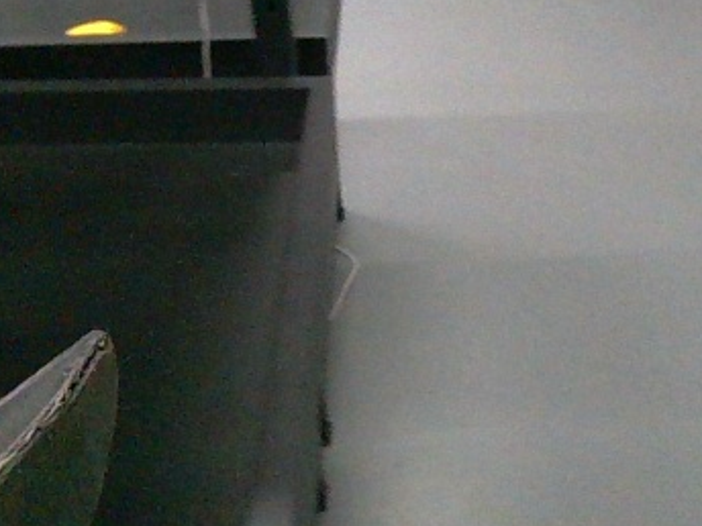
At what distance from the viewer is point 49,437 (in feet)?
0.276

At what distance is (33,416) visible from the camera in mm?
83

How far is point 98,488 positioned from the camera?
9.6cm

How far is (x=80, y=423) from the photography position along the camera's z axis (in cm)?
9.1

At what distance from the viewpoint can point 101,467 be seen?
9.7 centimetres
